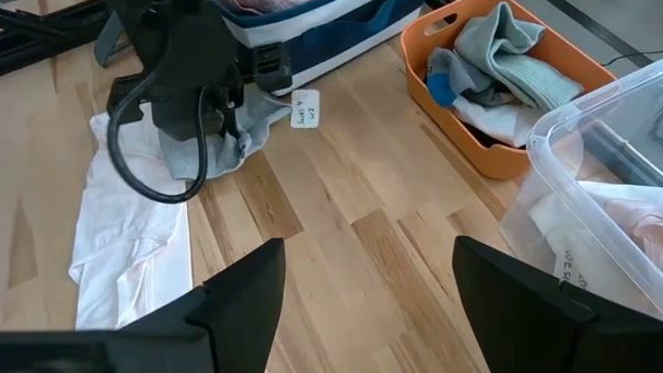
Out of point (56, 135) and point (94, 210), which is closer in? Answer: point (94, 210)
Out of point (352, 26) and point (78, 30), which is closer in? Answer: point (352, 26)
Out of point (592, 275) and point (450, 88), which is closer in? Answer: point (592, 275)
